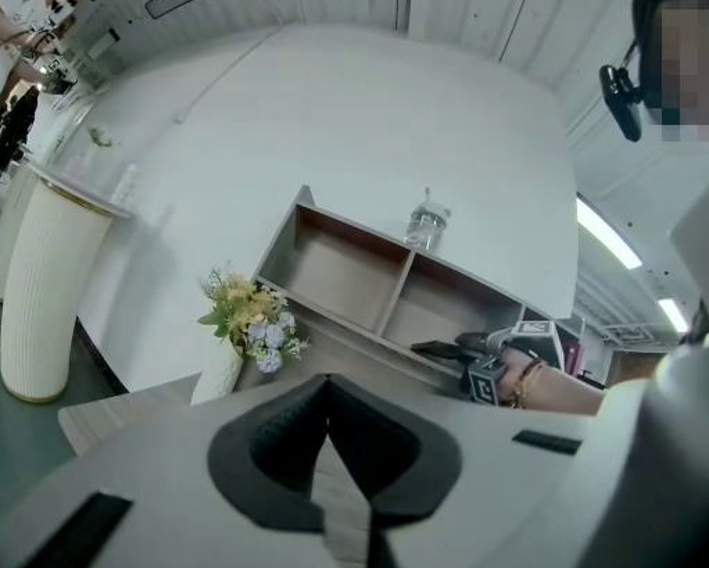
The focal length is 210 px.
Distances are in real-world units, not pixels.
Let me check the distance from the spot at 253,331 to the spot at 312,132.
About 0.727 metres
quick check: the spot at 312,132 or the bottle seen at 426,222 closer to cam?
The bottle seen at 426,222
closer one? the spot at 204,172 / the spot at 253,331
The spot at 253,331
